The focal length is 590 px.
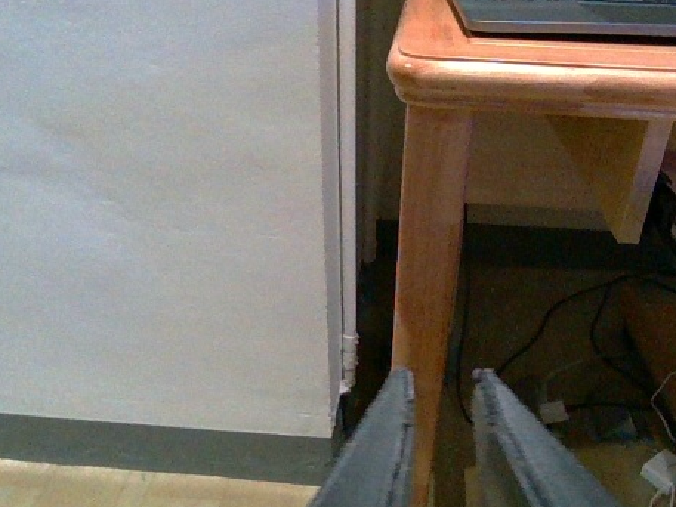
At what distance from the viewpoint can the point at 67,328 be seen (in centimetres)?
86.0

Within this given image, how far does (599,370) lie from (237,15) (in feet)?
3.180

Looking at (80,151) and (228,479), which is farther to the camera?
(228,479)

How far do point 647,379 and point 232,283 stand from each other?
860mm

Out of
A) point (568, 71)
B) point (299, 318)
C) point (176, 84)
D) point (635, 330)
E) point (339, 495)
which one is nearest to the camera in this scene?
point (339, 495)

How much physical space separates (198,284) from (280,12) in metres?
0.362

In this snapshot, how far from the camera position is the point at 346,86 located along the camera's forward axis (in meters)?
0.716

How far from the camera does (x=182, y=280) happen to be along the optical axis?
79.3 centimetres

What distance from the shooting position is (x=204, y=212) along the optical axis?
737 millimetres

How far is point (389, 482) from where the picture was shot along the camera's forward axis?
7.1 cm

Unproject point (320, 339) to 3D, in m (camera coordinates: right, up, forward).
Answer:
(-0.023, -0.119, 0.821)

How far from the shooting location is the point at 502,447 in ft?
0.259

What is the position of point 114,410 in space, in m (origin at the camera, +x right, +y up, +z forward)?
(-0.345, -0.244, 0.940)

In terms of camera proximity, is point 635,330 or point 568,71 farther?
point 635,330

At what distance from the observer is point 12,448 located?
3.330 feet

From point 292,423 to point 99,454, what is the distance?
0.340 metres

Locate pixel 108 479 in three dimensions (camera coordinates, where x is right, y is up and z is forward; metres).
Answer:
(-0.373, -0.370, 0.984)

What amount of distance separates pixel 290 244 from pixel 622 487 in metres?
0.673

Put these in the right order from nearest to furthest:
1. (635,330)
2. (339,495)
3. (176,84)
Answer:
(339,495) < (176,84) < (635,330)

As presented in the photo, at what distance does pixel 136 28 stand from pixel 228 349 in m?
0.431

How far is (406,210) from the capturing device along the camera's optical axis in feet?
1.197

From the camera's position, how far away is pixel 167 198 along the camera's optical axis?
2.400 feet

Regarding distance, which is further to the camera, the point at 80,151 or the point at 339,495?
the point at 80,151
